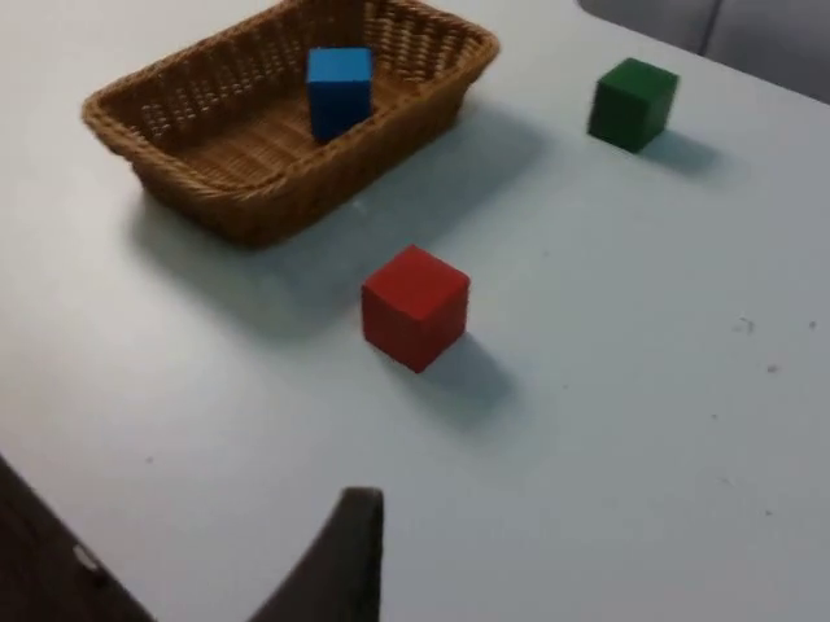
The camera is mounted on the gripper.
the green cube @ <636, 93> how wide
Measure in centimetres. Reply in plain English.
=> About 6.5 cm, judging by the image.
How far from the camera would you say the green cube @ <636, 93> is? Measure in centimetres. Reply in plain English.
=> 62.8 cm from the camera.
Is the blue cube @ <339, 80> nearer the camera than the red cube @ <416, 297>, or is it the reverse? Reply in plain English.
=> The red cube is closer to the camera.
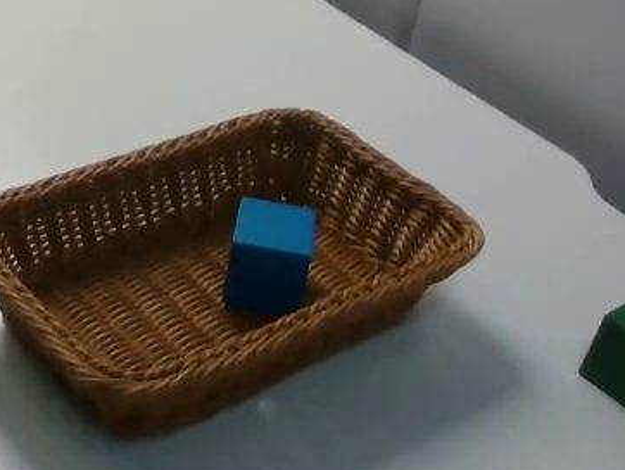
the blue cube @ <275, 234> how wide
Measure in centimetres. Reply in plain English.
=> About 4.9 cm, judging by the image.
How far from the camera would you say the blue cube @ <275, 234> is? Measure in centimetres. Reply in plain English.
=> 64.5 cm from the camera.
